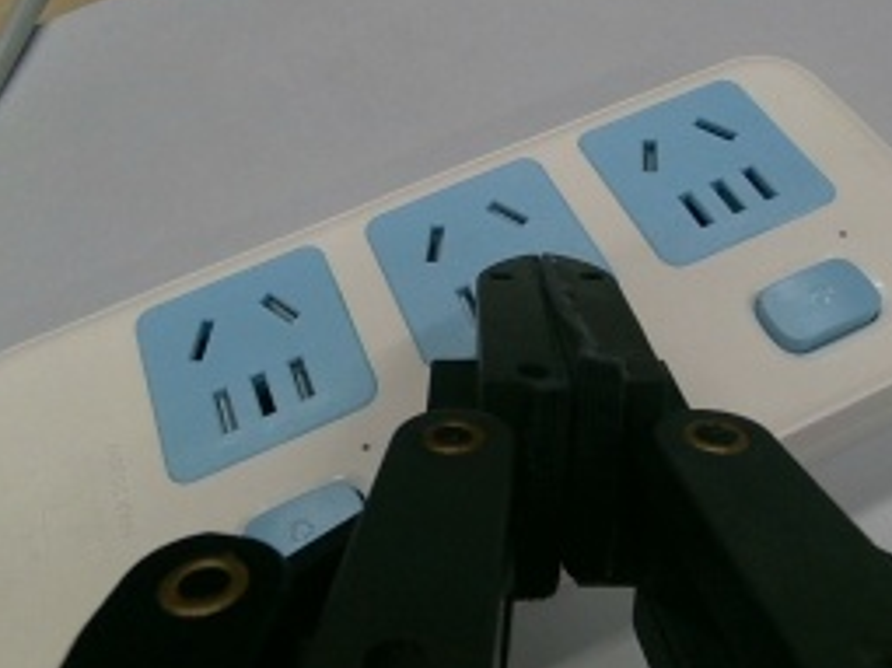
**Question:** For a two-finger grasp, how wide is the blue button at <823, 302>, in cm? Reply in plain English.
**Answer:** From the image, the width of the blue button at <823, 302> is estimated at 1.2 centimetres.

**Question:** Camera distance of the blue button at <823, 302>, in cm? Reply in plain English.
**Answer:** Relative to the camera, the blue button at <823, 302> sits at a depth of 11.6 centimetres.

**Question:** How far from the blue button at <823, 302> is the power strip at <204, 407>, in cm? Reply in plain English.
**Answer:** Measured point to point, the power strip at <204, 407> and the blue button at <823, 302> are 9.7 centimetres apart.

